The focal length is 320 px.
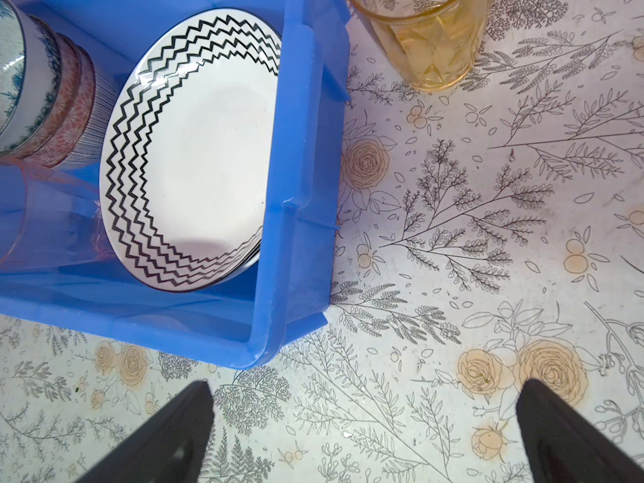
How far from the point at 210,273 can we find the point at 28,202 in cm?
15.0

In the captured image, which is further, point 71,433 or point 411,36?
point 71,433

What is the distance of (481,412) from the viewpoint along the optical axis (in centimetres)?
19.9

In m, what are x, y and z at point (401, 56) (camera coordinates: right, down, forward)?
(0.047, -0.103, 0.178)

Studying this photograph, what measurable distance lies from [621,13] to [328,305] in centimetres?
27.3

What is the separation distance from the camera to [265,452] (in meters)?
0.27

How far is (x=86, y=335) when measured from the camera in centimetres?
37.9

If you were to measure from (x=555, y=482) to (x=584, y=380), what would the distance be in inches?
5.46

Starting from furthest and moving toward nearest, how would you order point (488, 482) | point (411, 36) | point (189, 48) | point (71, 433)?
point (71, 433) > point (189, 48) > point (488, 482) > point (411, 36)

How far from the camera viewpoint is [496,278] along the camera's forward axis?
19.8 centimetres

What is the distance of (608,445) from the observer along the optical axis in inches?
2.46

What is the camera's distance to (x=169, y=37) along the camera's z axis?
0.28 metres

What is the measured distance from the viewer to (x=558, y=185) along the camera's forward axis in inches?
7.25

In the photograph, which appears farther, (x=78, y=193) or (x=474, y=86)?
(x=78, y=193)

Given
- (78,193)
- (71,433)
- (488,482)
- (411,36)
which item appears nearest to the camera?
(411,36)

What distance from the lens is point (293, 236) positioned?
0.553ft

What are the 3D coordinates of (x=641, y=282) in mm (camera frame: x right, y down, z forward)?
(186, 23, 163)

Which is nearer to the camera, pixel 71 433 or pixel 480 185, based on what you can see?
pixel 480 185

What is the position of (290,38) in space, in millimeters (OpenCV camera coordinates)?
(-16, -101, 166)

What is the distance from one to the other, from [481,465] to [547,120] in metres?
0.21

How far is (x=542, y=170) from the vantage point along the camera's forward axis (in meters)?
0.19

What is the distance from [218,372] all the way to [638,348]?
0.996 ft

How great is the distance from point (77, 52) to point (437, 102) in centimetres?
31.0
